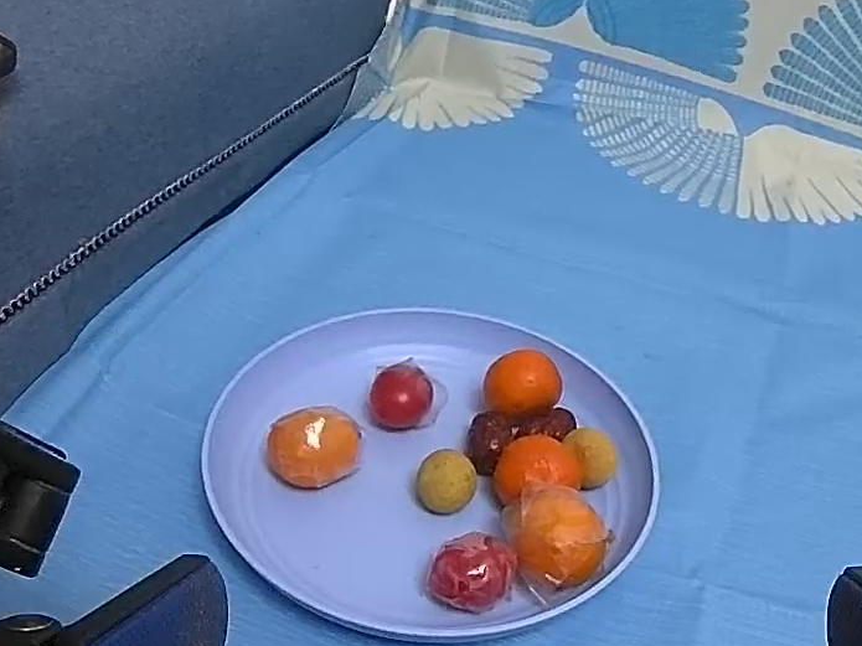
- Depth check: which is nearer the camera, the red fruit at 470,574 or the blue cloth at 856,389?
- The red fruit.
- would the red fruit at 470,574 be more than 2 centimeters across
Yes or no?
- Yes.
- How far is the red fruit at 470,574 located from the tan round fruit at 443,485?
- About 5.3 centimeters.
